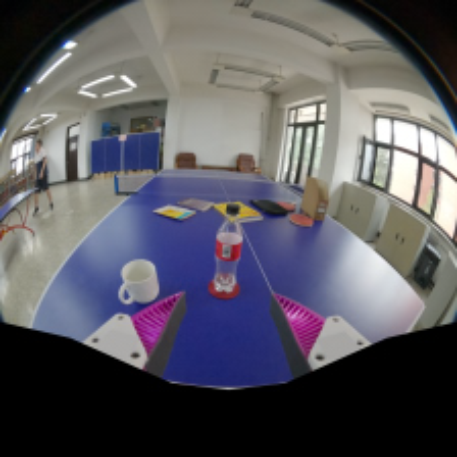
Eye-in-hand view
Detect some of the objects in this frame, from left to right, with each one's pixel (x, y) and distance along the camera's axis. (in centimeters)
1. blue folding partition: [98, 162], 528.1 cm
2. blue folding partition: [113, 145], 514.9 cm
3. blue folding partition: [131, 143], 528.1 cm
4. white mug: [139, 276], 43.3 cm
5. blue folding partition: [149, 141], 537.4 cm
6. yellow book: [178, 213], 94.0 cm
7. brown armchair: [182, 160], 568.3 cm
8. clear plastic bottle: [229, 237], 40.6 cm
9. yellow book: [245, 215], 100.3 cm
10. brown armchair: [245, 162], 612.0 cm
11. black table tennis paddle: [268, 207], 116.9 cm
12. red round coaster: [298, 219], 104.5 cm
13. brown cardboard box: [315, 205], 108.4 cm
14. beige metal cabinet: [362, 211], 257.5 cm

